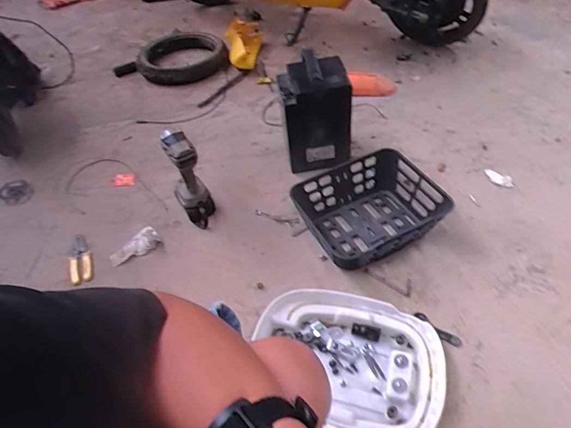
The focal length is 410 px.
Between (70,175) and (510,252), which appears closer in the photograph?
(510,252)

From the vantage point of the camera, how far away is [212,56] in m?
1.559

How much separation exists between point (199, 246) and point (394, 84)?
96.3cm

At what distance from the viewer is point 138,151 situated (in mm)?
1284

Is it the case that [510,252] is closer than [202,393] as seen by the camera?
No

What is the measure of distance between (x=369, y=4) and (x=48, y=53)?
132.1 cm

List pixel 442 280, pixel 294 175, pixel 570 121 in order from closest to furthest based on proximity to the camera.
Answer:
pixel 442 280 < pixel 294 175 < pixel 570 121

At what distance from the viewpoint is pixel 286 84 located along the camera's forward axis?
3.513 ft

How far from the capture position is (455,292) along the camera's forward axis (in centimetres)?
93.2

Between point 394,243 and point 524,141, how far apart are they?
691mm

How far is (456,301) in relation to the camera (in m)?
0.917

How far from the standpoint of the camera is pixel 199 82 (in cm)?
149.8

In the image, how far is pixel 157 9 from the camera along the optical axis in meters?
1.779

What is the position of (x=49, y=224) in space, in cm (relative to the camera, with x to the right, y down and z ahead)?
(-62.7, 2.7, 110.1)

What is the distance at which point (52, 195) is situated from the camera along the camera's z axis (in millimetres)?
1188

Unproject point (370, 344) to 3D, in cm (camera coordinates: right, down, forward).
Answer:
(17.1, 26.3, 83.4)

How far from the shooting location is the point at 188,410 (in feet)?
0.898

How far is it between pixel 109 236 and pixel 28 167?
0.431 meters

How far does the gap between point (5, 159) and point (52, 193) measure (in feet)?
0.657

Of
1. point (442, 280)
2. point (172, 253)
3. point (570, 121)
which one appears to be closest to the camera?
point (442, 280)

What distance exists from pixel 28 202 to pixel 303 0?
126.6cm

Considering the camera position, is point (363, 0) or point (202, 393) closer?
point (202, 393)

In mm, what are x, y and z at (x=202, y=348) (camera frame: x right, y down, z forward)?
(-61, 99, 304)
